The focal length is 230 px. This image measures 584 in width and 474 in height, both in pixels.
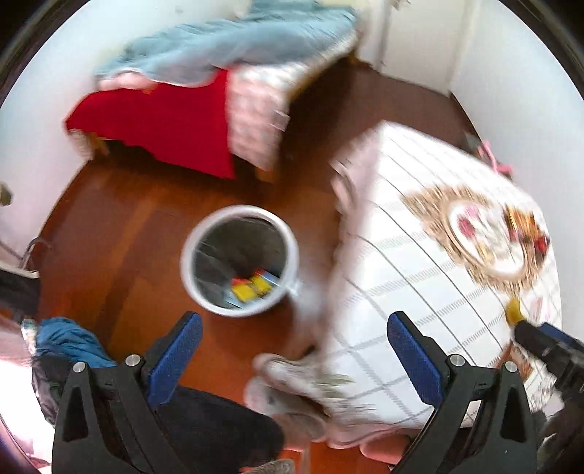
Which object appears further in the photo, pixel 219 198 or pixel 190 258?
pixel 219 198

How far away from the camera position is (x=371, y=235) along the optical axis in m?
0.296

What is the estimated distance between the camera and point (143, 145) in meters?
0.798

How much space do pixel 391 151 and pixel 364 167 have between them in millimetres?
95

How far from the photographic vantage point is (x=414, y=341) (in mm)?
80

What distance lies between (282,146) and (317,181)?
0.962 feet

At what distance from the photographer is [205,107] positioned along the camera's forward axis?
576 millimetres

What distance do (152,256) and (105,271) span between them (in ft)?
0.923

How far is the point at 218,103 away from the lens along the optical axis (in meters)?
0.558

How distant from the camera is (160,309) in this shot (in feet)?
2.174

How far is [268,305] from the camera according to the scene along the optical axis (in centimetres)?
41.3

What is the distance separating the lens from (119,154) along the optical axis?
1.093 m

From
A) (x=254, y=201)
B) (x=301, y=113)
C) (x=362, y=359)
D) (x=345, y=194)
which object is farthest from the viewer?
(x=301, y=113)

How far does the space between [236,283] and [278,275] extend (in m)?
0.128

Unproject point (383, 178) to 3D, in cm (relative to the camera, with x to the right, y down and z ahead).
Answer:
(15.1, -11.6, 34.5)

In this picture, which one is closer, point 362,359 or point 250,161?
point 362,359

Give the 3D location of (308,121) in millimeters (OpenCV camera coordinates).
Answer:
(79, -723, 1145)

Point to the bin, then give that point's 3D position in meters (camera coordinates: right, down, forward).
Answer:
[239, 261], at (-0.160, 0.040, 0.635)
